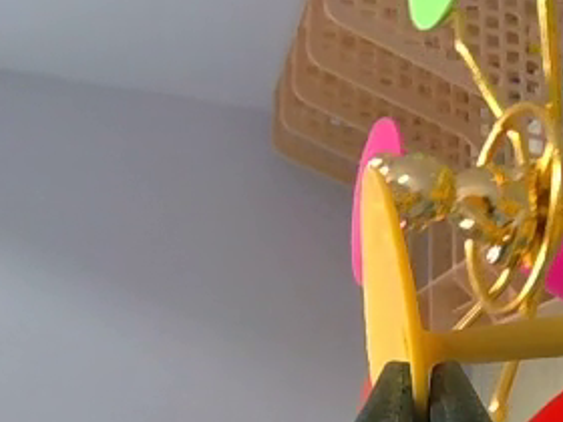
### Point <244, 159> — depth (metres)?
around 1.082 m

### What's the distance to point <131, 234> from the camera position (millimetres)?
around 1027 mm

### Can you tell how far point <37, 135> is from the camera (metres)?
around 1.043 m

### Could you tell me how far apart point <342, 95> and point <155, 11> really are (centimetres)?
around 22.1 cm

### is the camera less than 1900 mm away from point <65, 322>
yes

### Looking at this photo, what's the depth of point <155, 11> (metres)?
around 0.913 m

